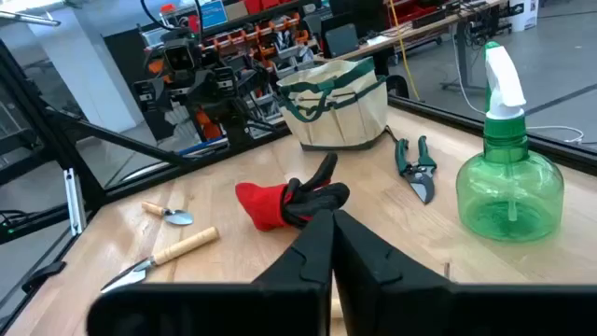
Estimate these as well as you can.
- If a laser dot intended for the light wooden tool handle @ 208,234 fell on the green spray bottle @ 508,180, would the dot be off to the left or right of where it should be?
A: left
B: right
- B
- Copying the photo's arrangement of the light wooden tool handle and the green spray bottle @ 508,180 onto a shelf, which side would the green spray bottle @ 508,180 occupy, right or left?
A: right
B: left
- A
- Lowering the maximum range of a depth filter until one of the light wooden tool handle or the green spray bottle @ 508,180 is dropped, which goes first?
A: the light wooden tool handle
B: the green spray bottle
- A
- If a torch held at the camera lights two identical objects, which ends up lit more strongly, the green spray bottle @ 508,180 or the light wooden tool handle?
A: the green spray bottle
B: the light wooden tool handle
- A
